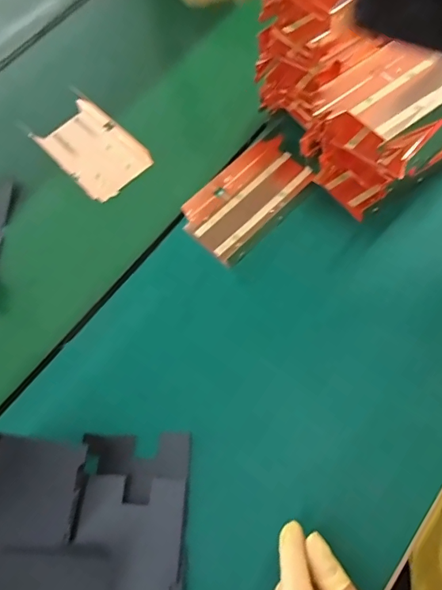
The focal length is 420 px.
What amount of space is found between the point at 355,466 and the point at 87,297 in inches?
18.62

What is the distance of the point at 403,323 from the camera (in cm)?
42.1

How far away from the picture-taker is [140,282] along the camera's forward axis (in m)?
0.55

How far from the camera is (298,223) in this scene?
438 millimetres

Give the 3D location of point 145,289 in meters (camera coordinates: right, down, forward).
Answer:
(-0.096, -0.008, 0.548)

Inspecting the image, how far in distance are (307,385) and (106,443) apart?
0.20 metres

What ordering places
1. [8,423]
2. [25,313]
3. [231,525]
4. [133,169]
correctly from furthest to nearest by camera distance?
[25,313], [133,169], [8,423], [231,525]

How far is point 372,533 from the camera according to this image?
0.36m

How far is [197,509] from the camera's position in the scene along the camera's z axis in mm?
358

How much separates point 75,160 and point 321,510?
0.47 meters

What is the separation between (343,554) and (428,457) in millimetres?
115

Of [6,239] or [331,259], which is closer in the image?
[331,259]

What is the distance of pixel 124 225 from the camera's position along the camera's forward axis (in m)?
0.74

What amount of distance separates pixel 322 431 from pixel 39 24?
694mm

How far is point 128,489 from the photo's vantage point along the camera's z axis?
0.36 meters

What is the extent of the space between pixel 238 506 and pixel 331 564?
106 millimetres

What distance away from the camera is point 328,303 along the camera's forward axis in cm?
44.0

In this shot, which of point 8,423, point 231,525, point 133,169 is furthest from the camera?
point 133,169

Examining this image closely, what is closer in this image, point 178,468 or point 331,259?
point 178,468

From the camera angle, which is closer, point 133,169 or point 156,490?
point 156,490

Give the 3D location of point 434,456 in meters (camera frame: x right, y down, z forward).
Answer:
(0.196, 0.148, 0.384)

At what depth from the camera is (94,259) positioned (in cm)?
69.8

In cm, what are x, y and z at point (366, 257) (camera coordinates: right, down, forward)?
(15.3, -4.0, 43.2)
